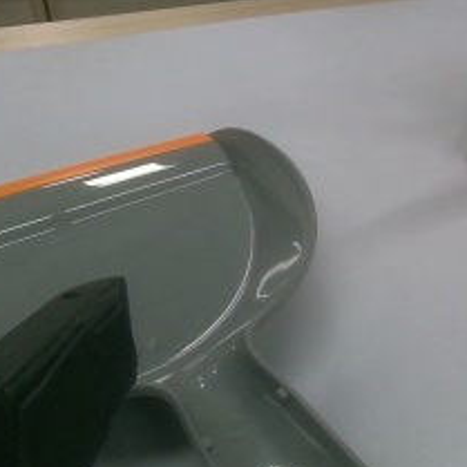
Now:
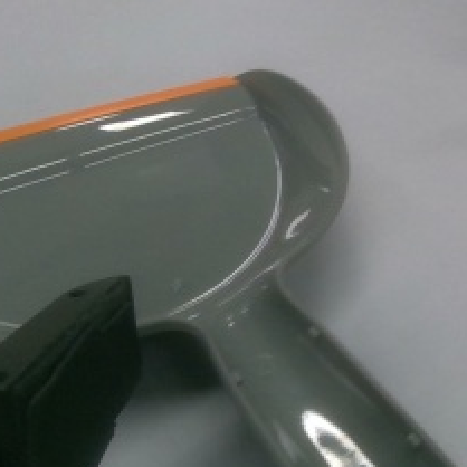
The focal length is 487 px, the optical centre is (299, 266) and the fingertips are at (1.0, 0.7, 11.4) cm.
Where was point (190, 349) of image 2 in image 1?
[161, 414]
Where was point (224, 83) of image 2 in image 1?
[200, 140]
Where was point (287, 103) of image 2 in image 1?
[258, 158]
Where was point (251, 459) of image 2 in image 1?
out of view
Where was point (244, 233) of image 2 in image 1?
[217, 292]
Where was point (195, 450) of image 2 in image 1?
out of view
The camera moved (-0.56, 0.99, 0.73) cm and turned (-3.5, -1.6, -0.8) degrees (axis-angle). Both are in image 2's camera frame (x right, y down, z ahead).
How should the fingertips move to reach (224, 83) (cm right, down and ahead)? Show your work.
Same point in image 1: (200, 140)
Lens distortion: small
Corrected for the turn = (200, 140) rotated by (3.5, 1.6, 0.8) degrees = (214, 107)
Disparity in y = 107 - 83 = 24 px
Pixels from centre = 107 - 266 = -159 px
Depth = (focal length × move down - pixels from centre × move ahead) / disparity = (487 × 0.99 - (-159) × 0.73) / 24 = (482.13 - (-116.07)) / 24 = 598.2 / 24 = 24.9 cm
Right of the camera = (x - centre x) × depth / focal length = (224 - 299) × 24.9 / 487 = -3.8 cm
Down from the camera = (y - centre y) × depth / focal length = (83 - 266) × 24.9 / 487 = -9.4 cm
Offset = (right, down, depth) - fingertips = (-3.8, -9.4, 24.9) - (1.0, 0.7, 11.4) = (-4.8, -10.1, 13.5) cm
Between the fingers? no
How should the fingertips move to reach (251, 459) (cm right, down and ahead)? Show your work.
Same point in image 1: out of view, so can't triangulate
Depth ≈ 13.4 cm
Right of the camera = (x - centre x) × depth / focal length = (251 - 299) × 13.4 / 487 = -1.3 cm
Down from the camera = (y - centre y) × depth / focal length = (459 - 266) × 13.4 / 487 = 5.3 cm
Offset = (right, down, depth) - fingertips = (-1.3, 5.3, 13.4) - (1.0, 0.7, 11.4) = (-2.3, 4.6, 2.0) cm
Between the fingers? no
